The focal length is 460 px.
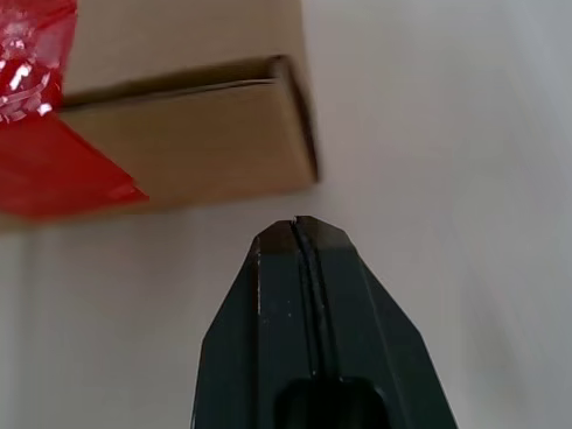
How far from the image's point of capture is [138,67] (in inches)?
4.07

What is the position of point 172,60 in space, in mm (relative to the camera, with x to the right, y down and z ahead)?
(-26, -35, 103)

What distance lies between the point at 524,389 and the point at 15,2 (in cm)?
17.2

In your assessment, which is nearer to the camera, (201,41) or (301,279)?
(301,279)

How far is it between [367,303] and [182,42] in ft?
0.24

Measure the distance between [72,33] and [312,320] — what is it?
0.319ft

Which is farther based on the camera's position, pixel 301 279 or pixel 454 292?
pixel 454 292

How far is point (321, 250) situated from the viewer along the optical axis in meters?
0.07

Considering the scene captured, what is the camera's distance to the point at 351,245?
0.248 feet

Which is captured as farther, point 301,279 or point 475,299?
point 475,299

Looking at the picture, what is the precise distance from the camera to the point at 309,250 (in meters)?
0.07

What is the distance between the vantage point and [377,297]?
68 mm

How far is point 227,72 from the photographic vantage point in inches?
3.92

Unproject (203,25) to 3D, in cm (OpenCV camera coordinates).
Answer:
(-1.9, -4.5, 10.5)

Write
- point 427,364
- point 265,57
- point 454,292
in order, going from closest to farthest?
point 427,364 < point 265,57 < point 454,292

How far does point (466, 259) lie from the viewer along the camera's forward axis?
139 millimetres

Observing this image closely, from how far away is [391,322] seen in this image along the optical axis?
0.07 meters

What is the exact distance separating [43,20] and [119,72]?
0.03m

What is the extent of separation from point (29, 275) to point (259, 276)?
5.09 inches

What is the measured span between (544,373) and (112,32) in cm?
14.2

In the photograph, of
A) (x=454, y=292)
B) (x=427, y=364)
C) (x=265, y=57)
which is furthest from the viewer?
(x=454, y=292)

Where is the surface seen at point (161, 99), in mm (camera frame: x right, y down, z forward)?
(-29, -27, 104)

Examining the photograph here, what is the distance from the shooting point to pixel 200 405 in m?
0.06
